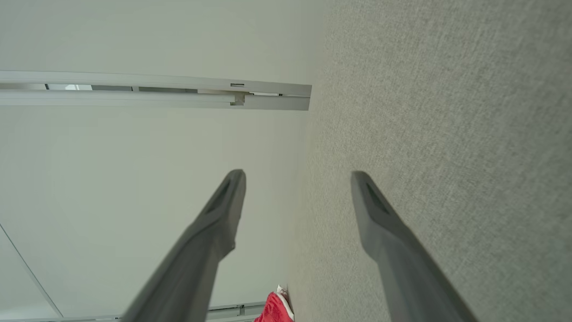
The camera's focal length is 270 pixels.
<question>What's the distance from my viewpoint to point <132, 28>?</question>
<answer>Roughly 60.7 centimeters</answer>
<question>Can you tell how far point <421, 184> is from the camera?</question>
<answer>Roughly 15.9 centimeters</answer>
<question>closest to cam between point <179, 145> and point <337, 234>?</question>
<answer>Point <337, 234></answer>
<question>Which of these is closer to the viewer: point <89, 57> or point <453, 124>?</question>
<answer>Point <453, 124></answer>
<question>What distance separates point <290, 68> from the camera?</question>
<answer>Roughly 70.1 centimeters</answer>
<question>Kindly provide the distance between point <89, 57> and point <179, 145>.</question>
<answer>Roughly 30.2 centimeters</answer>
